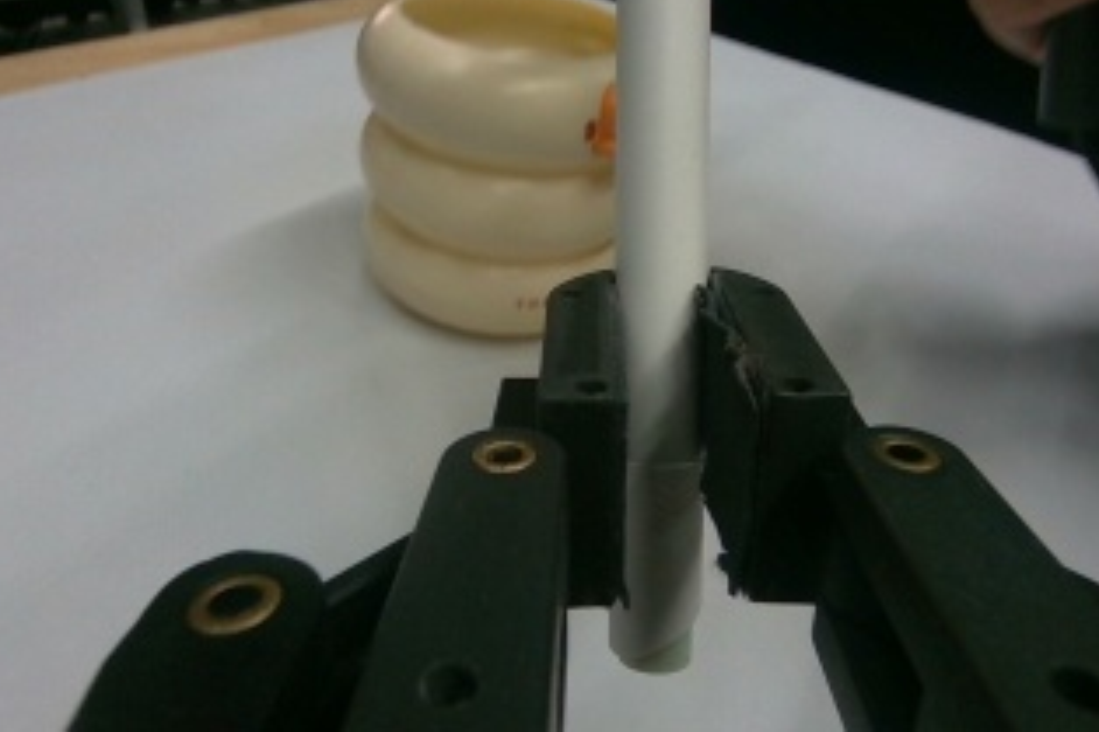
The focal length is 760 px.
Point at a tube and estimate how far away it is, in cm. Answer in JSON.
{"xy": [663, 208], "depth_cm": 8.7}
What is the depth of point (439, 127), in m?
0.22
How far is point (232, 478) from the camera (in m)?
0.21
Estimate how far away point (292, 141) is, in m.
0.37
